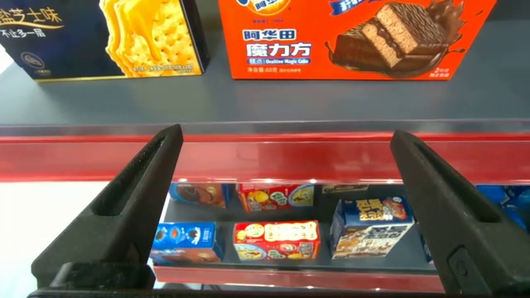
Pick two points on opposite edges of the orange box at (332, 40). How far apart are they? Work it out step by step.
True size: about 18.3 cm
Edge pixels: (226, 40), (473, 40)
Size in pixels = 473 - 226 = 247 px
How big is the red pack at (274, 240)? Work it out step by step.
True size: about 14.9 cm
Edge pixels: (233, 241), (320, 239)
Size in pixels = sqrt((320 - 233)^2 + (241 - 239)^2) = 87 px
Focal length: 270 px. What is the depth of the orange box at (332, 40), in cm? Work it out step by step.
Distance = focal length * true size / size in pixels = 270 * 18.3 / 247 = 20.0 cm
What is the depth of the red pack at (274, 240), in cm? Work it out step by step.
Distance = focal length * true size / size in pixels = 270 * 14.9 / 87 = 46.2 cm
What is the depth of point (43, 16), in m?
0.19
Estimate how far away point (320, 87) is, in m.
0.23
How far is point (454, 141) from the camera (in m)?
0.20
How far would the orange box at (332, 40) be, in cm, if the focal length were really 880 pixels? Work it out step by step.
Distance = focal length * true size / size in pixels = 880 * 18.3 / 247 = 65.2 cm
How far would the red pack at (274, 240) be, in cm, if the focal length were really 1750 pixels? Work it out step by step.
Distance = focal length * true size / size in pixels = 1750 * 14.9 / 87 = 299.7 cm
